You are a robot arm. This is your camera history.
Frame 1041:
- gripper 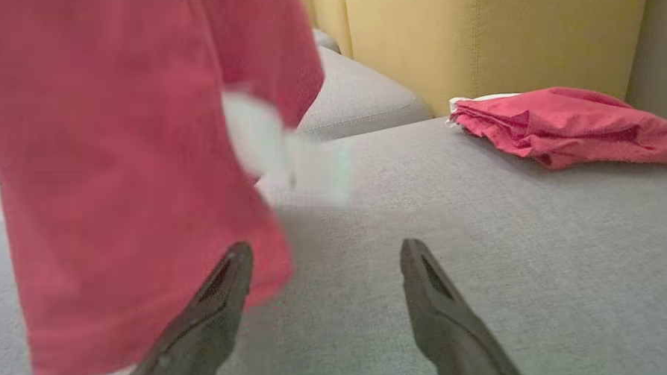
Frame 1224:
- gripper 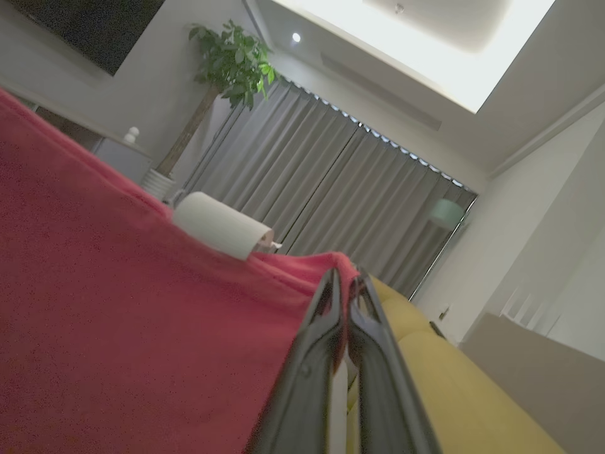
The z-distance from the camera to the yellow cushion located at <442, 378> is 695 mm.
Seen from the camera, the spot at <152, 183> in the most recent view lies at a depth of 3023 mm.
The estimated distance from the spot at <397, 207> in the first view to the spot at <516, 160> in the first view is 127 mm.
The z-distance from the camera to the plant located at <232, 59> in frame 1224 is 2930 mm.
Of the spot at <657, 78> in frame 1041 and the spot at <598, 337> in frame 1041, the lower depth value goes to the spot at <598, 337> in frame 1041.
